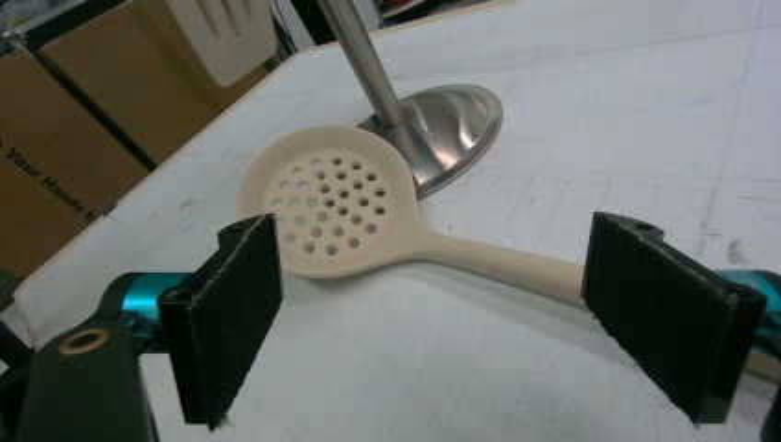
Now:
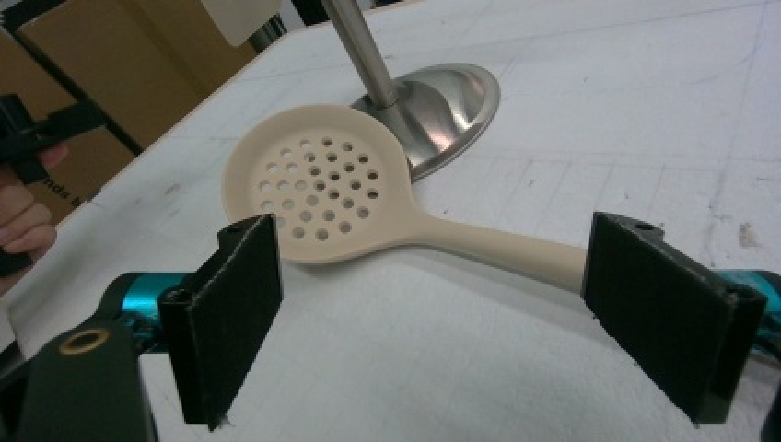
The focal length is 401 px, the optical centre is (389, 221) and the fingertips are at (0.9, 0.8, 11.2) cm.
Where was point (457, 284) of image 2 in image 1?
[461, 298]
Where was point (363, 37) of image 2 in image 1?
[370, 58]
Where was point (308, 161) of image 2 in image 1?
[318, 179]
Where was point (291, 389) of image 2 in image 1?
[302, 398]
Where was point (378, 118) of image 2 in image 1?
[385, 138]
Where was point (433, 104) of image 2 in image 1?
[439, 123]
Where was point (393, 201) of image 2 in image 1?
[399, 218]
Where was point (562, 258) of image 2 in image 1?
[561, 273]
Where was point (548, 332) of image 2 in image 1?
[547, 345]
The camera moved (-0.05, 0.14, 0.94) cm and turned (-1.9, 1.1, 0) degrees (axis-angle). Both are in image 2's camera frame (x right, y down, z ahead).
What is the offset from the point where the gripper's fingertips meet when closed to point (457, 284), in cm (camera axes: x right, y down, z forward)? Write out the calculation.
Match in image 1: (461, 298)
Lens distortion: small
Without the rotation = (461, 298) rotated by (1.9, -1.1, 0) degrees = (453, 284)
Parallax in x = 453 - 457 = -4 px, too small to triangulate
Depth ~ 17.0 cm
Right of the camera = (x - centre x) * depth / focal length = (457 - 389) * 17.0 / 401 = 2.9 cm
Down from the camera = (y - centre y) * depth / focal length = (284 - 221) * 17.0 / 401 = 2.7 cm
From the fingertips = (right, down, depth) - fingertips = (2.9, 2.7, 17.0) - (0.9, 0.8, 11.2) = (2.0, 1.9, 5.8) cm
Between the fingers? no
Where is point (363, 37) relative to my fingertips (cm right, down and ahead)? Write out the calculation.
Match in image 1: (370, 58)
Lens distortion: small
Without the rotation = (370, 58) rotated by (1.9, -1.1, 0) degrees = (362, 42)
Parallax in y = 42 - 37 = 5 px, too small to triangulate
Depth ~ 24.1 cm
Right of the camera = (x - centre x) * depth / focal length = (363 - 389) * 24.1 / 401 = -1.6 cm
Down from the camera = (y - centre y) * depth / focal length = (37 - 221) * 24.1 / 401 = -11.1 cm
From the fingertips = (right, down, depth) - fingertips = (-1.6, -11.1, 24.1) - (0.9, 0.8, 11.2) = (-2.5, -11.9, 12.9) cm
Between the fingers? no
